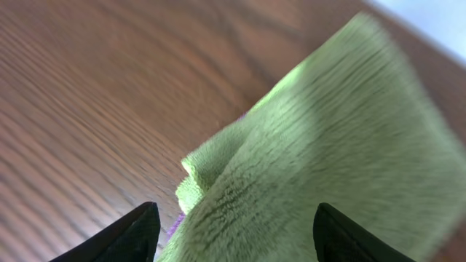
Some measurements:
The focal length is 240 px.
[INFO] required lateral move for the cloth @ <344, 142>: Right.
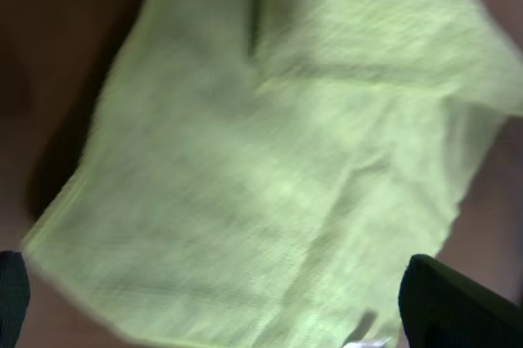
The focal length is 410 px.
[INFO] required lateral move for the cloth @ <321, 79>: Right.
